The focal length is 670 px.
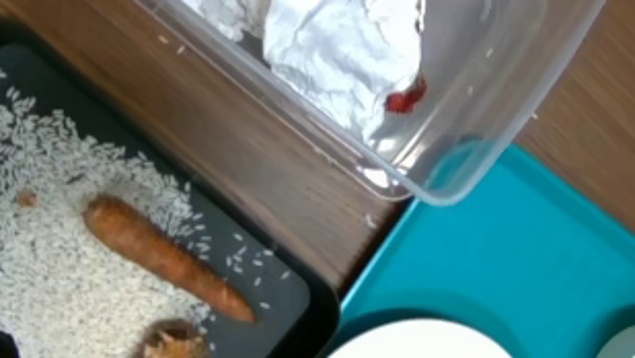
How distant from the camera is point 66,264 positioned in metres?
0.409

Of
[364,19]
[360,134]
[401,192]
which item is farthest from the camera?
[401,192]

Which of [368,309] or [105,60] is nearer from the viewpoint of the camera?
[105,60]

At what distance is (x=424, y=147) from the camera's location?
0.445 meters

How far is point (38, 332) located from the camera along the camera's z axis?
409mm

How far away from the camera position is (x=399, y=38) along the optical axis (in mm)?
391

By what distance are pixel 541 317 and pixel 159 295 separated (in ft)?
0.876

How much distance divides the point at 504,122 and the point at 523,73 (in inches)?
2.10

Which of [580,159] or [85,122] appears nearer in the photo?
[85,122]

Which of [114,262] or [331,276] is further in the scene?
[331,276]

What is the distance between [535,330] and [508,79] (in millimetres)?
186

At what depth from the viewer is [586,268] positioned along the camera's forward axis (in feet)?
1.593

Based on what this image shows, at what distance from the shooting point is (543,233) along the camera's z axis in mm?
476

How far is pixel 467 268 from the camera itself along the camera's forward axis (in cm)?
46.6

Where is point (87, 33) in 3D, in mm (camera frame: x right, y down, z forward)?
(-138, -88, 404)

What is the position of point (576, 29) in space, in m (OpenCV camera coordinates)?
(0.144, -0.083, 0.359)

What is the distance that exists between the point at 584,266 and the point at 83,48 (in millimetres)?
375

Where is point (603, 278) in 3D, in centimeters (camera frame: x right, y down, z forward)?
(21.1, 7.3, 48.9)

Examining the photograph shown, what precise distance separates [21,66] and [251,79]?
0.445 ft

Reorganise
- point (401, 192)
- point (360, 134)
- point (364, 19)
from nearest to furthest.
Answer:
point (364, 19) → point (360, 134) → point (401, 192)

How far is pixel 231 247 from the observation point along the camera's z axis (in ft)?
1.411

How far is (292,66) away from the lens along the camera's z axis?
15.22 inches

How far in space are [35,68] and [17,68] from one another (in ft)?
0.033
